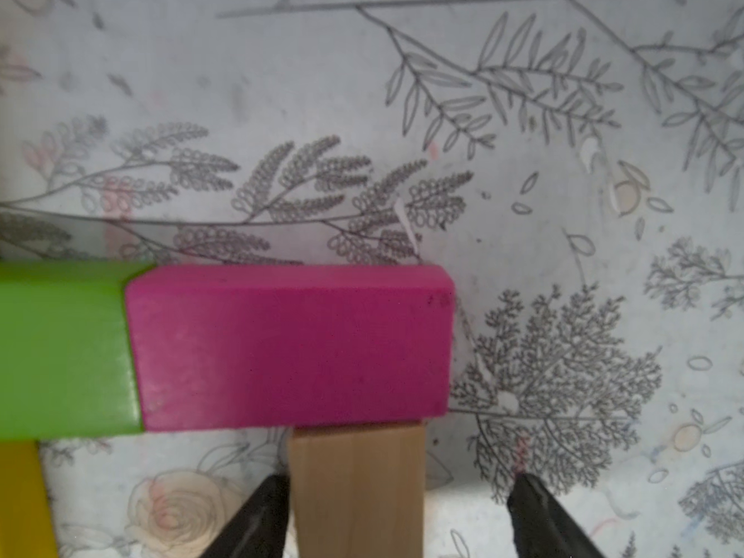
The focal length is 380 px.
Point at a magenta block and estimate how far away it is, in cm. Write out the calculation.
Pixel: (262, 345)
Edge pixels: (133, 349), (451, 338)
Apparent size = √((451 - 133)² + (349 - 338)²) = 318 px
Actual size ≈ 6.0 cm
Depth = focal length · actual size / apparent size = 380 · 6.0 / 318 = 7.2 cm
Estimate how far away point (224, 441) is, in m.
0.09
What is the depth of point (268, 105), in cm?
7.4
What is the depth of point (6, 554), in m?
0.08
